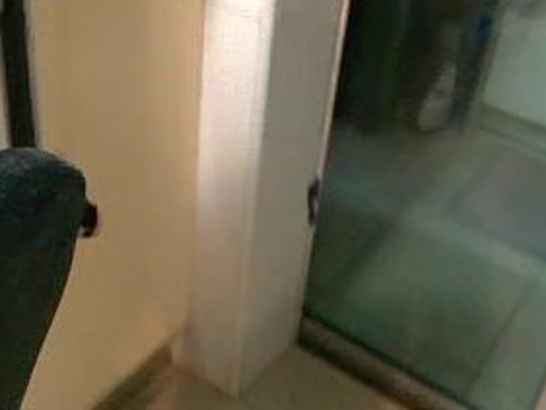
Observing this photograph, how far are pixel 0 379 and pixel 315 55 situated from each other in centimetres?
74.6

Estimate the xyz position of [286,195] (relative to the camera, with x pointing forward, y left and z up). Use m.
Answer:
(0.869, -0.015, 0.012)

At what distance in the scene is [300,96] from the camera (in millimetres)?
809

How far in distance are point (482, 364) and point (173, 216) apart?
1.573 feet

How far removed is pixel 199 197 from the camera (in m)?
0.86

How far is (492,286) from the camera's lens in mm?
1024

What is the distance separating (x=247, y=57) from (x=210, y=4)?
6.3cm

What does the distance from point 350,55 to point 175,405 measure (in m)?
0.49

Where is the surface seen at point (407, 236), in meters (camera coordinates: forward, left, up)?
(1.066, -0.180, -0.040)

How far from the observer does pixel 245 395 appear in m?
1.04

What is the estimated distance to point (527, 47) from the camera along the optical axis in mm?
872

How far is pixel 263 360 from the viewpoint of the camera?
40.75 inches

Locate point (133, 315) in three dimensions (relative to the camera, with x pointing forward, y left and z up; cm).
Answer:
(86.5, 15.0, -11.7)

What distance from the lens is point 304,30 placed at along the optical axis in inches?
30.10

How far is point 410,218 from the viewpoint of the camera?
1051 mm

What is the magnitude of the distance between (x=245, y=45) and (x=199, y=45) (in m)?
0.05

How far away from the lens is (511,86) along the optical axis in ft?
2.96
